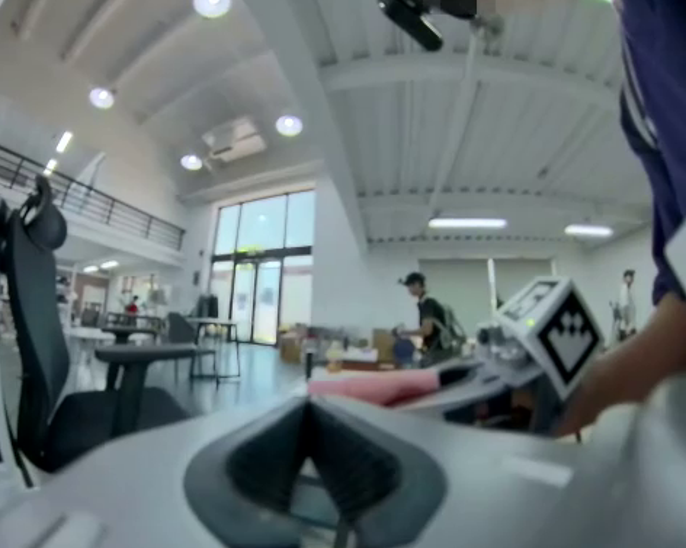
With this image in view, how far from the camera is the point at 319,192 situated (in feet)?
17.587

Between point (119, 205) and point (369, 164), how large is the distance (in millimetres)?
5981

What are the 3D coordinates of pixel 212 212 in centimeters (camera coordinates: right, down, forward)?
(-387.3, -193.1, 581.4)

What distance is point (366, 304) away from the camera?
4644 mm

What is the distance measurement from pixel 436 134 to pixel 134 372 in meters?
2.737

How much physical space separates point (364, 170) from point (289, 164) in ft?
11.065

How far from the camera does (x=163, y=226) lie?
507.2 centimetres

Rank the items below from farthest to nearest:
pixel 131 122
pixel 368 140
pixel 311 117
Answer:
pixel 131 122 → pixel 368 140 → pixel 311 117

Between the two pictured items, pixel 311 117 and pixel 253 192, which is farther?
pixel 253 192

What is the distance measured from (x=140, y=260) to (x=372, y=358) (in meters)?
6.663

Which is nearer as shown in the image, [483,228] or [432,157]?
[432,157]

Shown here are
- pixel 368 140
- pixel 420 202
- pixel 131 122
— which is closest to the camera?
pixel 368 140

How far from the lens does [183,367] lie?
7.847 ft

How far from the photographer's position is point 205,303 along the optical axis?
4.969 meters

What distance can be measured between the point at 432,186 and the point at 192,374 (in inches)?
152.30

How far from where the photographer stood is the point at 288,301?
5.186 meters

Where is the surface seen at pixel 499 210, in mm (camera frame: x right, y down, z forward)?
(2380, -975, 3029)

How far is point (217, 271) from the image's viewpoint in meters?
5.582

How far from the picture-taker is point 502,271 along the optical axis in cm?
455.9

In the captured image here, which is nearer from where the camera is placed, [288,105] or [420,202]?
[420,202]

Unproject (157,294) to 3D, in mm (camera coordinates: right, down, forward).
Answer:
(-5122, 510, 4767)

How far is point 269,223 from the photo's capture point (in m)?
5.738

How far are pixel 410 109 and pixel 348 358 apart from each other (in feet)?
7.797
